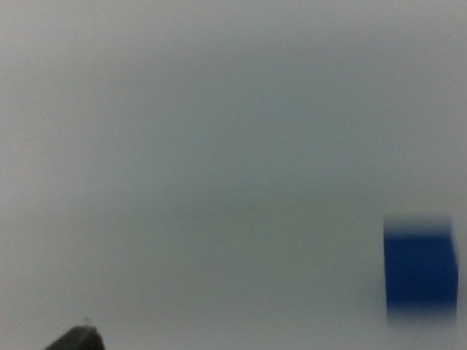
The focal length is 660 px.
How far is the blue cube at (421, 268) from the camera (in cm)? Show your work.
True size ≈ 5.5 cm
Endpoints: (421, 229), (421, 306)
Apparent size = 306 − 229 = 77 px
Depth = focal length × true size ÷ apparent size = 660 × 5.5 ÷ 77 = 47.1 cm
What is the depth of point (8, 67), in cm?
62.1
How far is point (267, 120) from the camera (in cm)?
63.6
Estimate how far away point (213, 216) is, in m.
0.578
